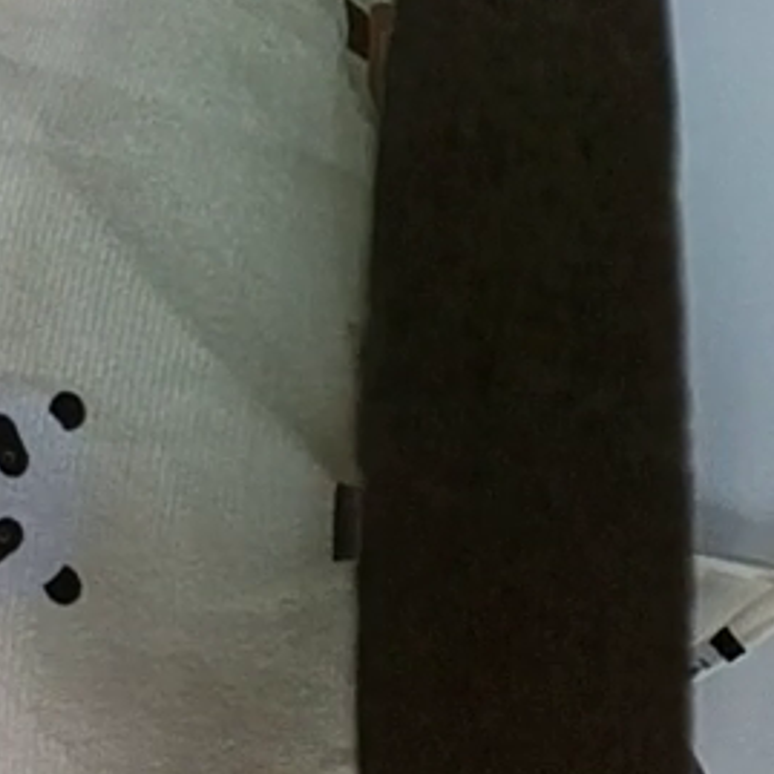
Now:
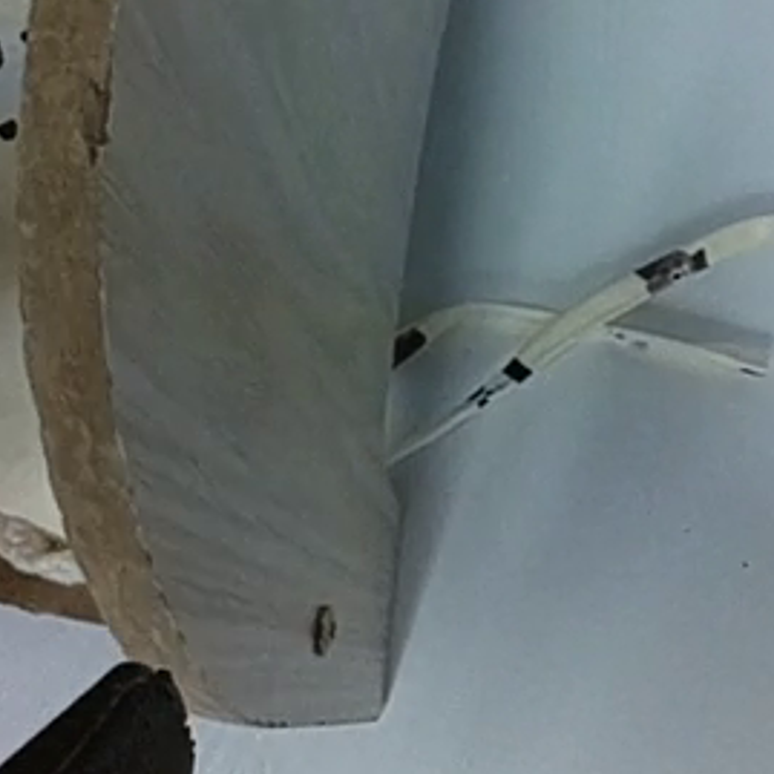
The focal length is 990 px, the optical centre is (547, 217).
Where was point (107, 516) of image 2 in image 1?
moved
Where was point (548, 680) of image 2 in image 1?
out of view
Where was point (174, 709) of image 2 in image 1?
on the gripper
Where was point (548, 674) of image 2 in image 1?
out of view
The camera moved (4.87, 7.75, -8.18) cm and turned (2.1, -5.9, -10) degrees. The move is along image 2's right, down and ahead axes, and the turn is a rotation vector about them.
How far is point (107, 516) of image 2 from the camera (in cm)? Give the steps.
Same point in image 1: it moved, so can't triangulate
Depth ≈ 11.6 cm
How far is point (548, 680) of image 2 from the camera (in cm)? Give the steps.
Same point in image 1: out of view, so can't triangulate
Depth ≈ 29.6 cm
